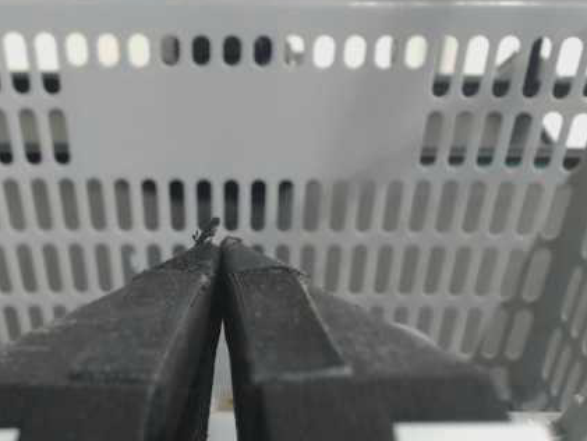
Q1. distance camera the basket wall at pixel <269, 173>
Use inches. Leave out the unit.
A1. 18.3

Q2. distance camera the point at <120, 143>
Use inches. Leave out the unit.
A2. 17.6

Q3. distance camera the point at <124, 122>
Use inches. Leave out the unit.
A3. 17.4

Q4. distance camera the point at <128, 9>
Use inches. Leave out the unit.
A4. 15.6

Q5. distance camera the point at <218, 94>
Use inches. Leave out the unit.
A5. 17.2

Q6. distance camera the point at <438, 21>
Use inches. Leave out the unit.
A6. 16.2

